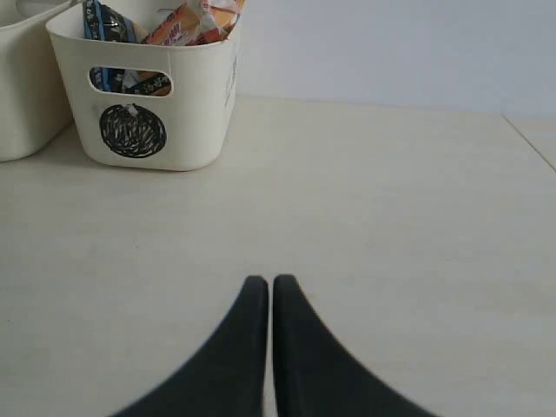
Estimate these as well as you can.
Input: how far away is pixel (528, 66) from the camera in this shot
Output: ~62.8 cm
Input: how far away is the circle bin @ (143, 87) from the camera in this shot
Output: ~42.8 cm
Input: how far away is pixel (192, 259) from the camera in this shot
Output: ~37.1 cm
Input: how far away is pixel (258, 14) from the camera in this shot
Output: ~60.3 cm
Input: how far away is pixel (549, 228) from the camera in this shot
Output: ~44.1 cm
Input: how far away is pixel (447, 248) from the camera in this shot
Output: ~40.6 cm
